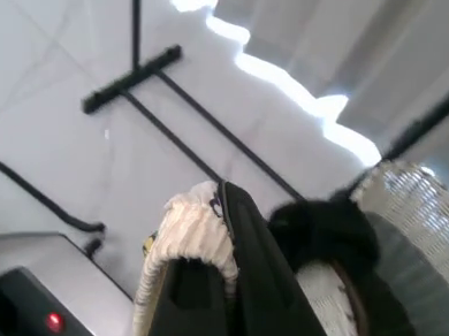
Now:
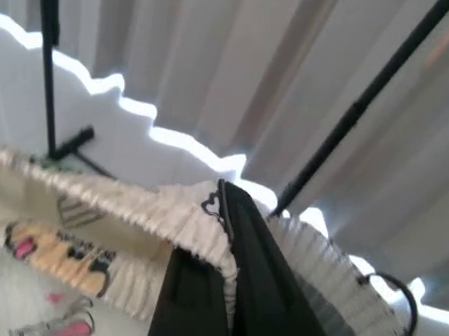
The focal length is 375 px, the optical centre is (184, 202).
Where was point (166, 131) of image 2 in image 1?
[256, 61]
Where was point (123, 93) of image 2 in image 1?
[214, 13]
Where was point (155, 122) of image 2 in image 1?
[246, 49]
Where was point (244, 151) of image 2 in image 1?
[345, 91]
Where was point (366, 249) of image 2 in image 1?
out of view
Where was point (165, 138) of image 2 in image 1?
[254, 69]
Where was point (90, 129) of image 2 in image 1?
[177, 49]
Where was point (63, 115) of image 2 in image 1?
[150, 28]
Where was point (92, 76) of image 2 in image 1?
out of view
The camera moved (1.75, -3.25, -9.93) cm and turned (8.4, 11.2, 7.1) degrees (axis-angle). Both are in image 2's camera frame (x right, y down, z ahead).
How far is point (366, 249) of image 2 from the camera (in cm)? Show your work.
Same point in image 1: out of view, so can't triangulate
Depth ~ 135.5 cm
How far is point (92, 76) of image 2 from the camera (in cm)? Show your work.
Same point in image 1: out of view, so can't triangulate
Depth ~ 156.2 cm
